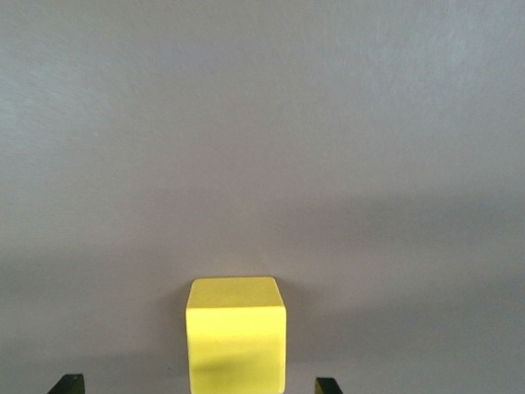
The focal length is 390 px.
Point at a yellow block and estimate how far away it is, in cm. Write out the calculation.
Location: (237, 319)
Opposite edges: (187, 338), (285, 335)
Span in the image = sqrt((285 - 187)^2 + (338 - 335)^2) = 98 px
True span: about 4.9 cm
Depth = focal length * true span / span in the image = 390 * 4.9 / 98 = 19.5 cm
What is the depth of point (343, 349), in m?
0.25
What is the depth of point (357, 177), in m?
0.22
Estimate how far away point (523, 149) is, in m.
0.22
